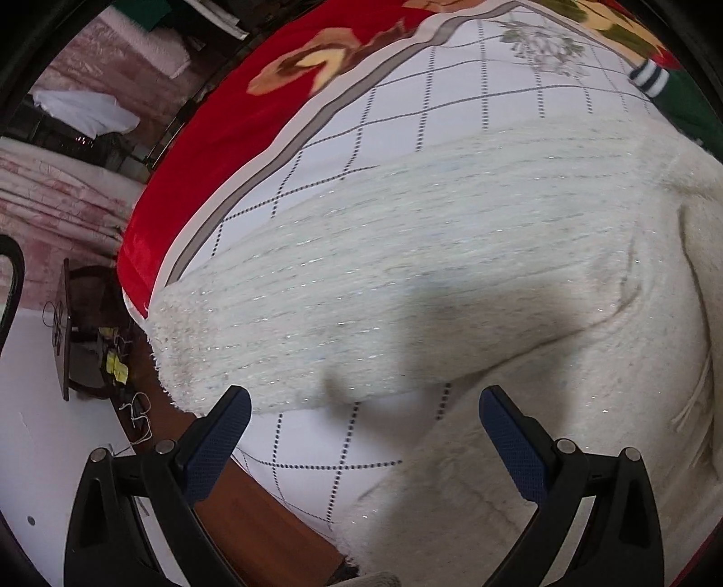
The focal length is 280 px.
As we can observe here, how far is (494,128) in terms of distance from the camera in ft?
0.560

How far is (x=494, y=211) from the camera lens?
0.514 ft

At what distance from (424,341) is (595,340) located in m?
0.116

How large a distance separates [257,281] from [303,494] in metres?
0.169

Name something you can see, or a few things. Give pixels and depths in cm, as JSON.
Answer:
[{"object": "checked bedsheet", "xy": [406, 113], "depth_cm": 19.8}, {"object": "white sweater", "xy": [453, 270], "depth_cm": 15.8}]

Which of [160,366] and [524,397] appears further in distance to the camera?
[160,366]

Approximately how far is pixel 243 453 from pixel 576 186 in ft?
1.143

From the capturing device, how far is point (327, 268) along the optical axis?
0.179 metres

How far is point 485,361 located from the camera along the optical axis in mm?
148

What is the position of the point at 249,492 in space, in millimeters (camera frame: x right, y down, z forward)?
(-414, 660, 747)

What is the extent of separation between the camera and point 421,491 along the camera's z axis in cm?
14.0

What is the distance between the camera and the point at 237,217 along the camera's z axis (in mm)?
218

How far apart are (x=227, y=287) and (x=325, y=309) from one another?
0.281 feet

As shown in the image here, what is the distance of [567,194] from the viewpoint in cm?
14.2

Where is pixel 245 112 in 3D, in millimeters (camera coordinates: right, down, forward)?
(-144, -231, 247)

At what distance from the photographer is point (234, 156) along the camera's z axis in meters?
0.241

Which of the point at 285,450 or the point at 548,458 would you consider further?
the point at 285,450
